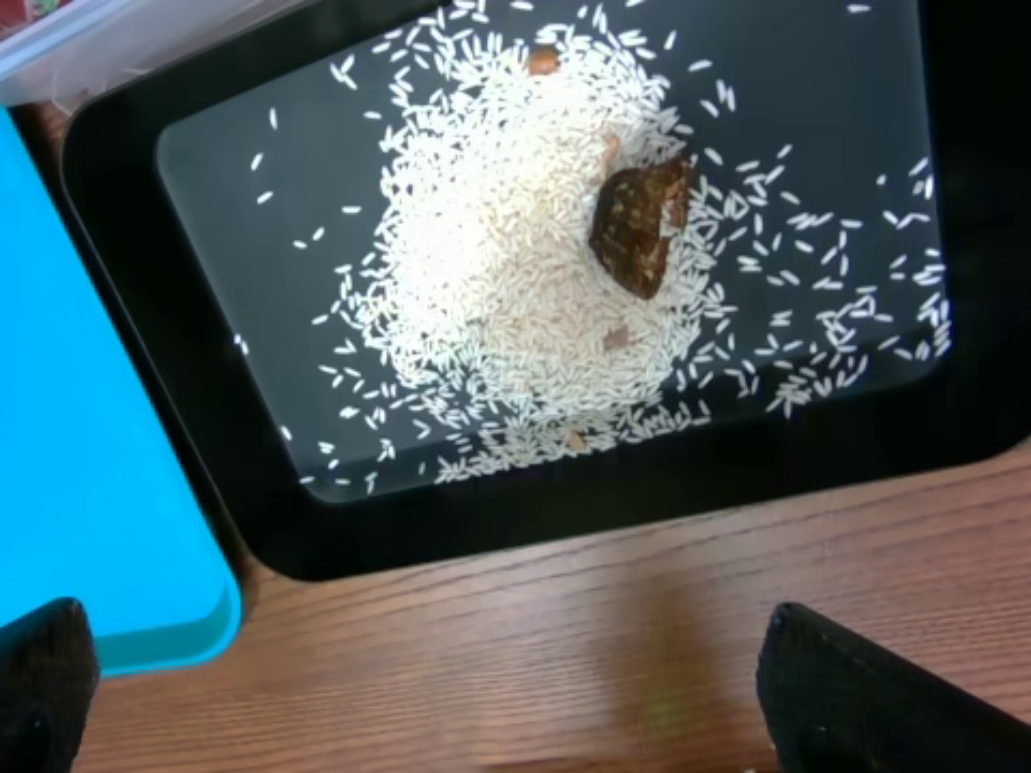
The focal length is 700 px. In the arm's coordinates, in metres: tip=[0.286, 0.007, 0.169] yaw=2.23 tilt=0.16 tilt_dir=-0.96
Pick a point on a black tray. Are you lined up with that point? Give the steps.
Black tray: at (952, 417)
Where the gripper would land: (501, 290)
Gap right in the image ≈ 0.153 m
Gap up in the image ≈ -0.033 m
Image right, in the arm's axes = (cos(yaw), sin(yaw)) = (cos(2.23), sin(2.23)) = (-0.612, 0.790)
Image up, in the arm's axes = (-sin(yaw), cos(yaw)) = (-0.790, -0.612)
Move = gap right * image right + gap up * image up = 0.153 * (-0.612, 0.790) + (-0.033) * (-0.790, -0.612) = (-0.068, 0.141) m
Target = tip + move = (0.286, 0.007) + (-0.068, 0.141) = (0.218, 0.148) m
Length of the move = sqrt((-0.068)^2 + 0.141^2) = 0.157 m
Lined up (within 0.02 m)? 0.157 >= 0.02, so no
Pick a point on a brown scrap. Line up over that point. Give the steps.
Brown scrap: at (641, 200)
Where the gripper would land: (501, 290)
Gap right in the image ≈ 0.042 m
Gap up in the image ≈ 0.036 m
Image right, in the arm's axes = (cos(yaw), sin(yaw)) = (cos(2.23), sin(2.23)) = (-0.612, 0.790)
Image up, in the arm's axes = (-sin(yaw), cos(yaw)) = (-0.790, -0.612)
Move = gap right * image right + gap up * image up = 0.042 * (-0.612, 0.790) + 0.036 * (-0.790, -0.612) = (-0.054, 0.011) m
Target = tip + move = (0.286, 0.007) + (-0.054, 0.011) = (0.232, 0.018) m
Length of the move = sqrt((-0.054)^2 + 0.011^2) = 0.055 m
Lined up before the move (within 0.02 m)? 0.055 >= 0.02, so no
